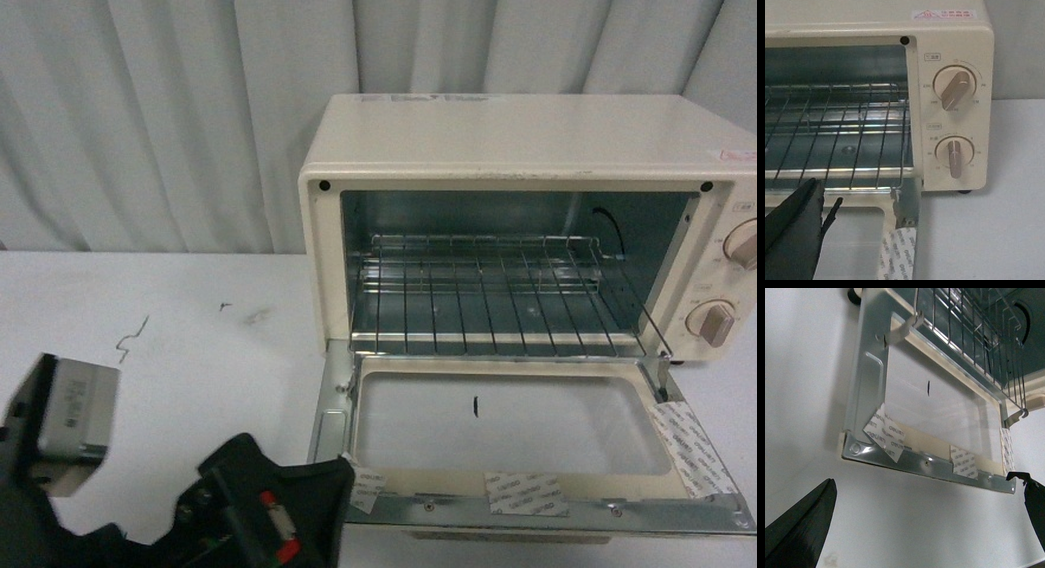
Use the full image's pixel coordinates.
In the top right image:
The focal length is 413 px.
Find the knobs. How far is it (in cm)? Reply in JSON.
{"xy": [955, 88], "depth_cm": 33.6}
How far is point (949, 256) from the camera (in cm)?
38.6
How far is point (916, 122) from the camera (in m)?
0.375
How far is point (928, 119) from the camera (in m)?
0.370
